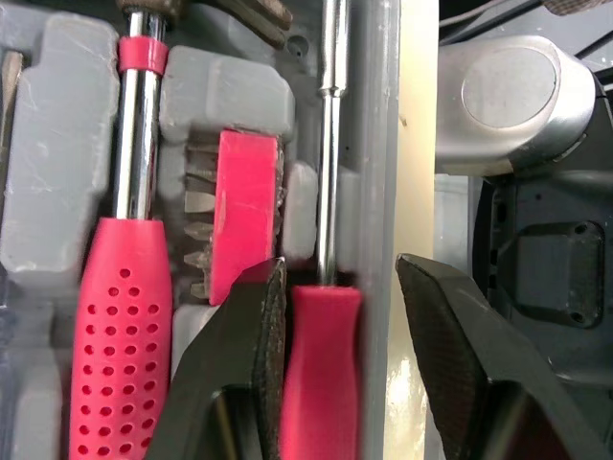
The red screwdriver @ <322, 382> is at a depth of 10 cm.
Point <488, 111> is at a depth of 25 cm.
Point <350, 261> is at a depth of 11 cm.
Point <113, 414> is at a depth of 9 cm.
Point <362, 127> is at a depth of 12 cm.
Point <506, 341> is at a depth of 6 cm.
